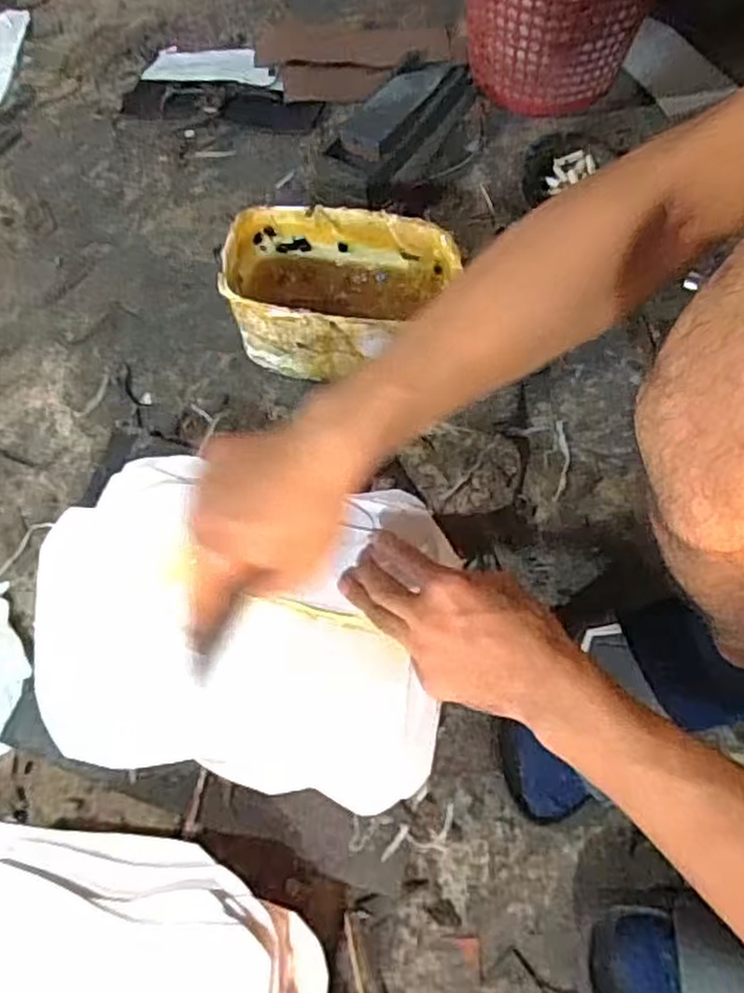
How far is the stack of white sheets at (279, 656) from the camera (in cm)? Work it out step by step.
Edge pixels: (34, 638), (440, 708)
Real size ≈ 29.5 cm
Apparent size = sqrt((440 - 34)^2 + (708 - 638)^2) = 412 px
Focal length ≈ 710 px
Distance = focal length * real size / apparent size = 710 * 29.5 / 412 = 50.8 cm
